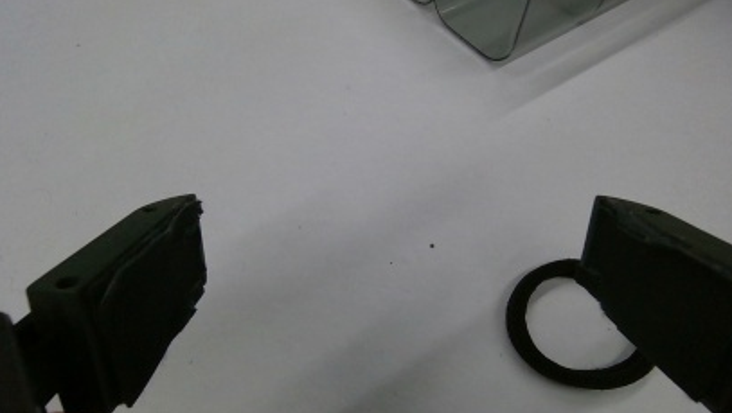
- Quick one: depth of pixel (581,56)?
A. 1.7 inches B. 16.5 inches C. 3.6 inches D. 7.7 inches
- D
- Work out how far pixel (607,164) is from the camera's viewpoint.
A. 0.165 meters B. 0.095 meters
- A
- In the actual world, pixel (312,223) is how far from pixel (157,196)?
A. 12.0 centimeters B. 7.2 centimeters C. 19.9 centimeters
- B
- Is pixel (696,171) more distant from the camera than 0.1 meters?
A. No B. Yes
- B
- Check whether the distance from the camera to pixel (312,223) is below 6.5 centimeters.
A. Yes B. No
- B
